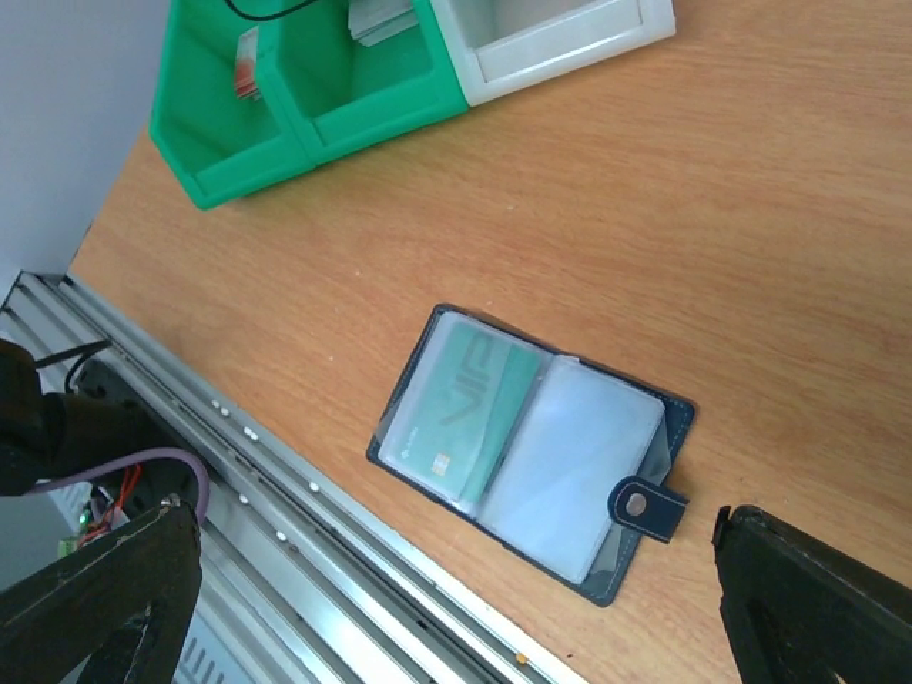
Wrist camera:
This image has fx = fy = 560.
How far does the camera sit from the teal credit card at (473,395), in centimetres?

30.4 centimetres

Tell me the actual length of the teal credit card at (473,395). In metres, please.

0.090 metres

